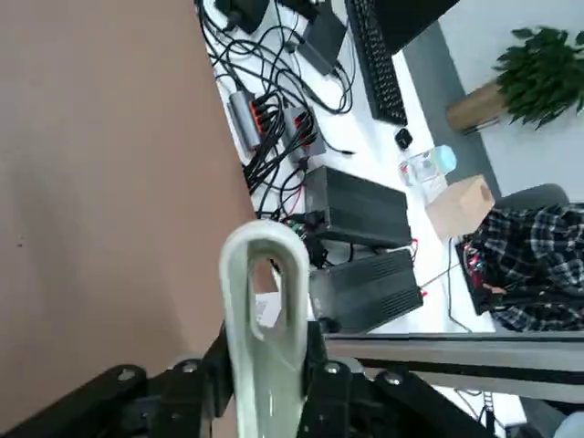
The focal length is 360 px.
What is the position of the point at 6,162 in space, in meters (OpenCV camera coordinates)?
(-0.299, -0.064, 0.366)

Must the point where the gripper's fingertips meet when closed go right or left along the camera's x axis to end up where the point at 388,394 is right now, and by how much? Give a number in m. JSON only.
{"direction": "right", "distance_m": 0.034}

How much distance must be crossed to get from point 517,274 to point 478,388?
1.12 metres

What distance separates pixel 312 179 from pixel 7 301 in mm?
452

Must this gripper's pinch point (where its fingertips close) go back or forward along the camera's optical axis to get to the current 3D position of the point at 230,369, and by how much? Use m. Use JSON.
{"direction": "back", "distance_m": 0.027}

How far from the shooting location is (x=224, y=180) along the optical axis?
20.97 inches

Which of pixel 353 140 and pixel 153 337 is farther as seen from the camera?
pixel 353 140

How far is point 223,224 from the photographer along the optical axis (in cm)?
51.2

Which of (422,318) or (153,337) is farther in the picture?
(422,318)

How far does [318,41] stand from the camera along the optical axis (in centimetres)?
74.6

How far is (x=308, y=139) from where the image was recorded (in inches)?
23.48

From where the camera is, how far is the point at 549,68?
2.44 meters

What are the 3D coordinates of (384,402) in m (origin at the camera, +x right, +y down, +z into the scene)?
(0.025, 0.049, 0.097)

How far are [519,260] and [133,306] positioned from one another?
1279 mm

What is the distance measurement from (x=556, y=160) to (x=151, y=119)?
3241 millimetres

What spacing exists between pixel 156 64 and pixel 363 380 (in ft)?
1.75

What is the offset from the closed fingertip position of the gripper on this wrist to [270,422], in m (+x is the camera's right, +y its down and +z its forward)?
(-0.002, 0.040, 0.005)

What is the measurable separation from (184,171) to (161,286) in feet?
0.53

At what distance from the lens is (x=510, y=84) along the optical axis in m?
2.58

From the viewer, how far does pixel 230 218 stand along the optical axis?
0.52 metres

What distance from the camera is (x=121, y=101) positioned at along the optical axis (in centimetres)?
46.1

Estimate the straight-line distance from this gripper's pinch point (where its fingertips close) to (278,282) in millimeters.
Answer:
411

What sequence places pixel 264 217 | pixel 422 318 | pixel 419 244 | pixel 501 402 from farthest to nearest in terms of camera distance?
pixel 501 402
pixel 419 244
pixel 422 318
pixel 264 217

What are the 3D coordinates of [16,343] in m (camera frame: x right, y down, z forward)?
(-0.264, 0.114, 0.335)

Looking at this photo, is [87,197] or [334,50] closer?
[87,197]

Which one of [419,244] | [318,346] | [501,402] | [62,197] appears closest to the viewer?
[318,346]

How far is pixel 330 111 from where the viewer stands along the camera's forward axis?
75.3 centimetres
